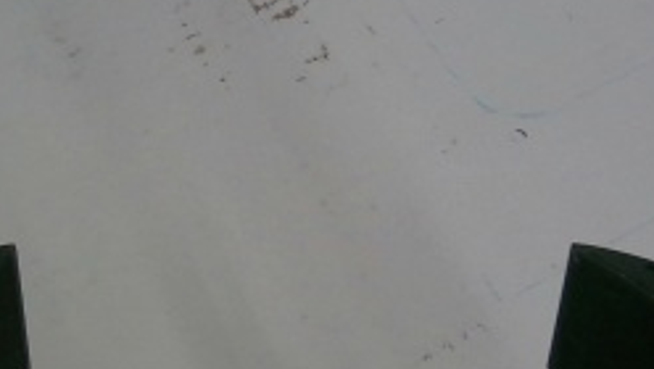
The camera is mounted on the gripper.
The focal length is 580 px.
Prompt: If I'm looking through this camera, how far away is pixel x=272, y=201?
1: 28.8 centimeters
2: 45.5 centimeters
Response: 1

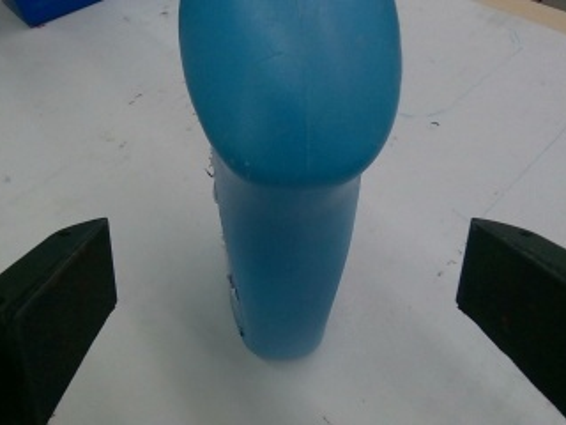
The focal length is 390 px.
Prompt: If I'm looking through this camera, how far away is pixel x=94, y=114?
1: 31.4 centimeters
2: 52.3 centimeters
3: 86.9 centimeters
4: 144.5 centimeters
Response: 1

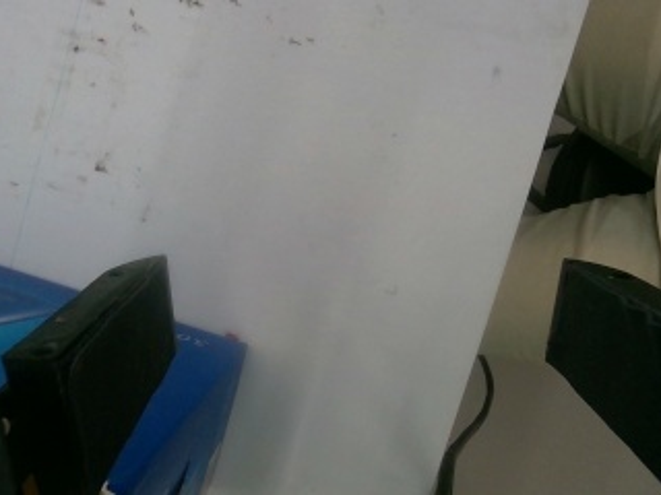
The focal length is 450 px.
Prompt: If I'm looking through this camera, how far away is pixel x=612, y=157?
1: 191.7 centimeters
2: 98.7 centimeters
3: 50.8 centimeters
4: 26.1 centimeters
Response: 3

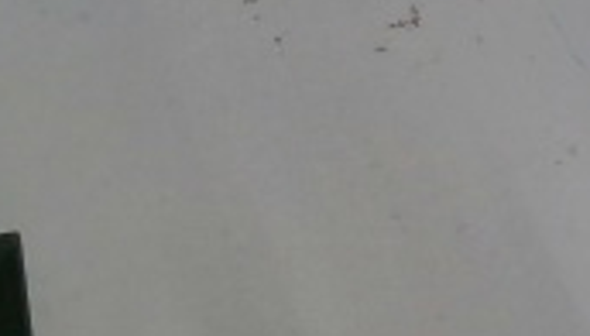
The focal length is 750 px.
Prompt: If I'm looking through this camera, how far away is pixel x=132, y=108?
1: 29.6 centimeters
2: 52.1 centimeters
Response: 1

